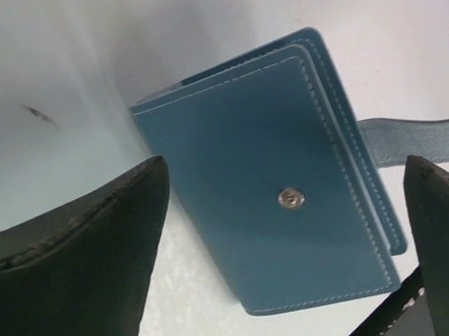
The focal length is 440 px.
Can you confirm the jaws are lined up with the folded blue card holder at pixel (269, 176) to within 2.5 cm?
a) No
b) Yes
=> b)
